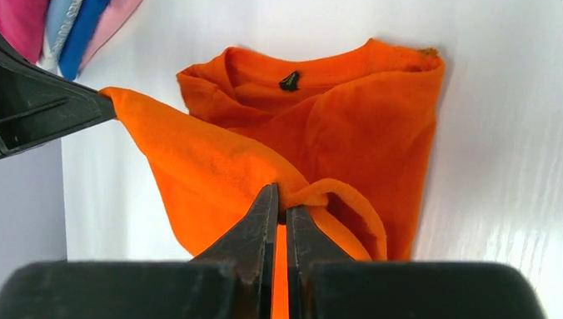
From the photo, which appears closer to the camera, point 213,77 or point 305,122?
point 305,122

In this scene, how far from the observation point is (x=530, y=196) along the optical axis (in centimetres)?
18.9

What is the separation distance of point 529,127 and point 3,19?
0.56 meters

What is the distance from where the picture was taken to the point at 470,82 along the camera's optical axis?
0.20 metres

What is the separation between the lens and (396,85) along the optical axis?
215mm

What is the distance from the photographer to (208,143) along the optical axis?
0.622 ft

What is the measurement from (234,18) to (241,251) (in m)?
0.29

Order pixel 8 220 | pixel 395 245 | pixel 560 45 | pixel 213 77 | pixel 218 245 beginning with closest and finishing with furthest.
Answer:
pixel 218 245, pixel 560 45, pixel 395 245, pixel 213 77, pixel 8 220

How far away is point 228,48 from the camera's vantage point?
0.32 meters

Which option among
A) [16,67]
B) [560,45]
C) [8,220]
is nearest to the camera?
[560,45]

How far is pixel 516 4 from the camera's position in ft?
0.61

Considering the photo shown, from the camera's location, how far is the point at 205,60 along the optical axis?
0.36 meters

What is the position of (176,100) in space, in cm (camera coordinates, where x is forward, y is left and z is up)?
(40.5, 11.6, 6.6)

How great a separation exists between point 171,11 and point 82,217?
1.396 feet

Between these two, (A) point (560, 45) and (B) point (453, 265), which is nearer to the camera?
(B) point (453, 265)

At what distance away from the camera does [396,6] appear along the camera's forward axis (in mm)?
230

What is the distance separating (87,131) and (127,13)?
0.749 ft

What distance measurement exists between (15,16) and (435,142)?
491 mm

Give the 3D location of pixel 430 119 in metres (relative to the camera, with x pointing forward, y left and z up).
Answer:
(0.215, -0.090, 0.024)

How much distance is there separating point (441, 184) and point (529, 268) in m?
0.06

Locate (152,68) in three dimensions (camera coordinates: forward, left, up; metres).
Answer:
(0.433, 0.153, 0.108)

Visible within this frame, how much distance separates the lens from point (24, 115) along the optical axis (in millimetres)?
267

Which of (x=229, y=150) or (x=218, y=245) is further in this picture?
(x=229, y=150)
